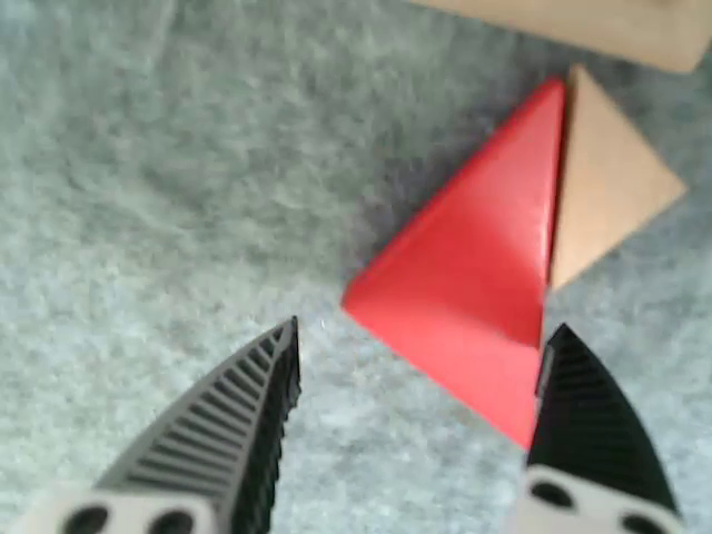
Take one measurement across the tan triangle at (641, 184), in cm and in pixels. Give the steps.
Physical size ≈ 2.8 cm
Endpoints: (561, 177), (685, 188)
Size in the image = √((685 − 561)² + (188 − 177)²) = 124 px
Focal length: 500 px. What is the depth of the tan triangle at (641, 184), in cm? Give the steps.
Depth = focal length × physical size / size in the image = 500 × 2.8 / 124 = 11.3 cm
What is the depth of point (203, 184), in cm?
13.0
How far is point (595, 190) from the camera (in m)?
0.113
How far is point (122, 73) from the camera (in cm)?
12.0
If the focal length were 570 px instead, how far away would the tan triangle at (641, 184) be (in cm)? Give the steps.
Depth = focal length × physical size / size in the image = 570 × 2.8 / 124 = 12.9 cm
